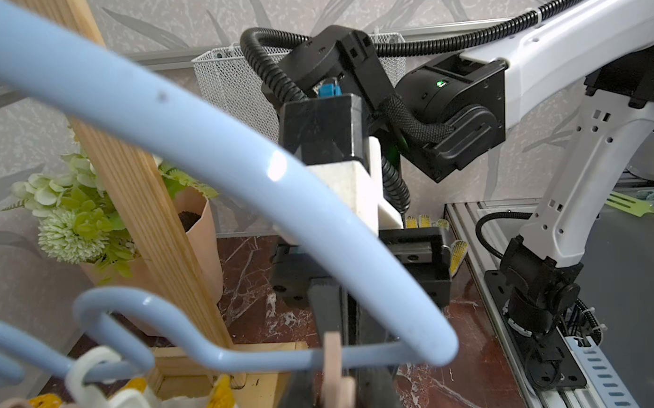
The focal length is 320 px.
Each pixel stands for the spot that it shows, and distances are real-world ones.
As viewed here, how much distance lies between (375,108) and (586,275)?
0.583 m

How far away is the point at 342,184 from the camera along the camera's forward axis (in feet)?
0.336

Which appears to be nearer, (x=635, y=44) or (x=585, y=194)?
(x=635, y=44)

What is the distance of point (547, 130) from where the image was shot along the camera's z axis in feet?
2.129

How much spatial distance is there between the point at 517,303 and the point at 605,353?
13.9cm

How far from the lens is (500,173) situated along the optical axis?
2.323ft

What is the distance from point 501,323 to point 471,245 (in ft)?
0.588

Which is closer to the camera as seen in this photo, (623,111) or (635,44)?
(635,44)

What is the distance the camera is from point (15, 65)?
39 millimetres

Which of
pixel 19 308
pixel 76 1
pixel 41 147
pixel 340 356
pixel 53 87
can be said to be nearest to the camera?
pixel 53 87

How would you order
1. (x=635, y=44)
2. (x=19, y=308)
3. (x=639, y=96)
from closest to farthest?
1. (x=635, y=44)
2. (x=639, y=96)
3. (x=19, y=308)

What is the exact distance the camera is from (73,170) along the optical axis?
37.8 cm

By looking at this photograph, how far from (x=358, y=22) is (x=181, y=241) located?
1.533 ft

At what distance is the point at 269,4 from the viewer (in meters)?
0.567

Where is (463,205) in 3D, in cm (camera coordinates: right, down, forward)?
(32.9, 0.4, 74.6)

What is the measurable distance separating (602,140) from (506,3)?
1.120ft

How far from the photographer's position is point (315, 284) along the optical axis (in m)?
0.164

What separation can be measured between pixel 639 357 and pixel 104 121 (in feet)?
2.136

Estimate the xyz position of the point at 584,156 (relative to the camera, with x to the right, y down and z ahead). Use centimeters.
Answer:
(29.2, -5.0, 34.3)

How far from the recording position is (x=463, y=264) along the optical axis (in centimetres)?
60.8

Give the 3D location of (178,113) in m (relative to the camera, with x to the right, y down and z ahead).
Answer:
(-0.019, -0.011, 0.042)

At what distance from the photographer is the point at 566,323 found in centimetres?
48.0
